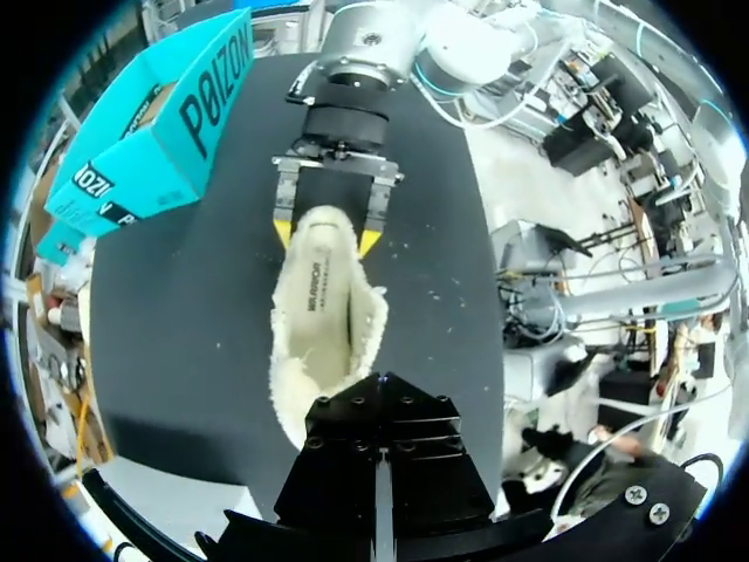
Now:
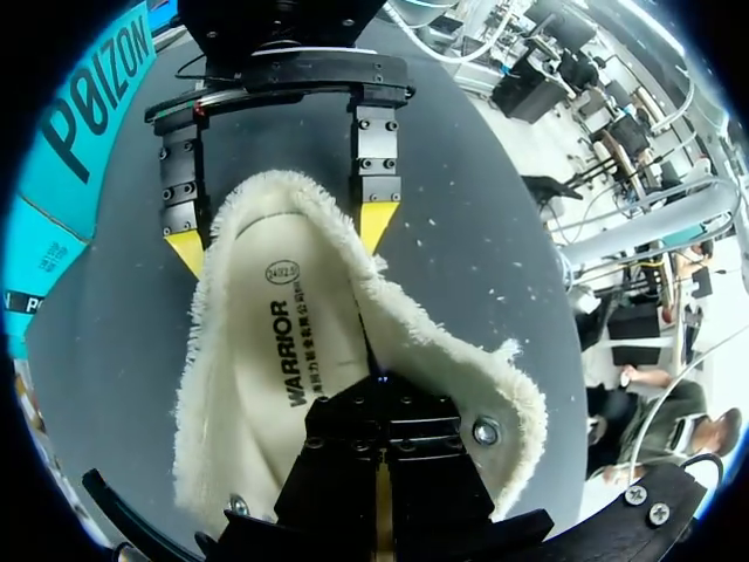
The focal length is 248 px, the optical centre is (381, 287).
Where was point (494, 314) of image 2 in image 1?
[430, 307]
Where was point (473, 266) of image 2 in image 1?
[424, 277]
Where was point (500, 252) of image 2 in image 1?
[447, 273]
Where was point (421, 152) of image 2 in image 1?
[414, 204]
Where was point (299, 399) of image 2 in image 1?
[311, 309]
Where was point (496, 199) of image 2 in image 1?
[458, 241]
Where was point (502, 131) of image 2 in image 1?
[543, 179]
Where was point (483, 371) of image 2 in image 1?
[377, 298]
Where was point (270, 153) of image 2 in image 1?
[327, 189]
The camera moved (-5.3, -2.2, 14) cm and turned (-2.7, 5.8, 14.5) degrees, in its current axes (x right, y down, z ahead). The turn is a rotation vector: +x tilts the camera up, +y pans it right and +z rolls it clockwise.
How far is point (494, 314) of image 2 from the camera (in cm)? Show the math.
Match in image 1: (430, 307)
Lens distortion: too large to triangulate
Depth by eye: about 17.4 cm
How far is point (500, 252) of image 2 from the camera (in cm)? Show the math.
Match in image 1: (447, 273)
Lens distortion: too large to triangulate
Depth by eye: about 18.8 cm
